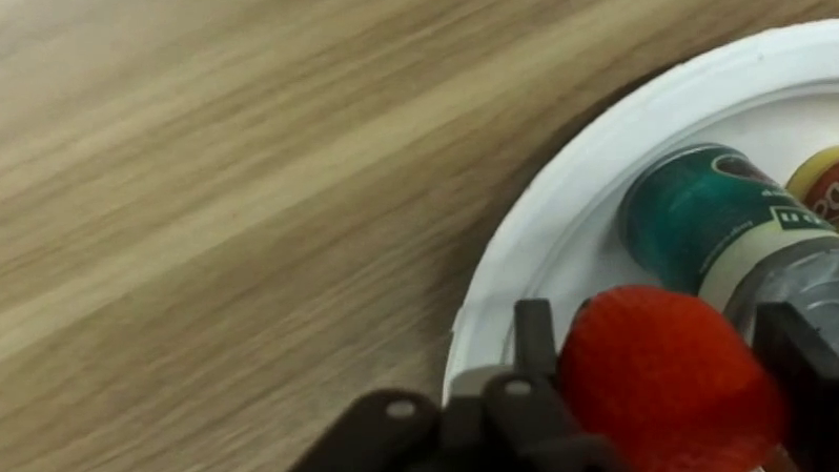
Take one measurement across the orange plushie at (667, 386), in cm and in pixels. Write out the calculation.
Real size ≈ 4.4 cm
Opposite edges: (584, 305), (753, 469)
Size in the image = √((753 − 584)² + (469 − 305)²) = 235 px
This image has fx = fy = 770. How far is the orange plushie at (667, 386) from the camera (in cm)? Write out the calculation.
Distance = focal length × real size / size in the image = 770 × 4.4 / 235 = 14.4 cm
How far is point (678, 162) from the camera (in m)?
0.22
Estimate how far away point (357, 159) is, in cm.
20.6
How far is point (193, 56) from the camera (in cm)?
18.6
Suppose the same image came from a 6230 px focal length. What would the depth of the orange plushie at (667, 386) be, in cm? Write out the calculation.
Distance = focal length × real size / size in the image = 6230 × 4.4 / 235 = 116.6 cm
